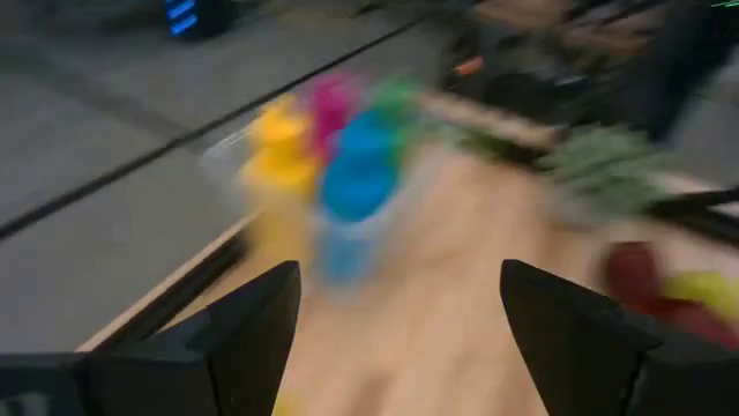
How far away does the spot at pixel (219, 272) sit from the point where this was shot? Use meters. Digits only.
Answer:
0.426
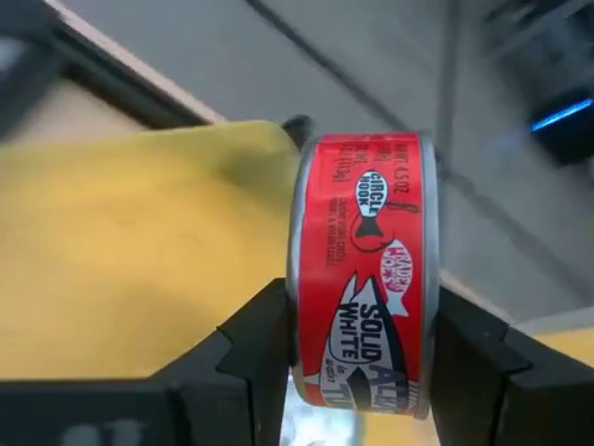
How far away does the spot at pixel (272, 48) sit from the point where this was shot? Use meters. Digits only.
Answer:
1.706
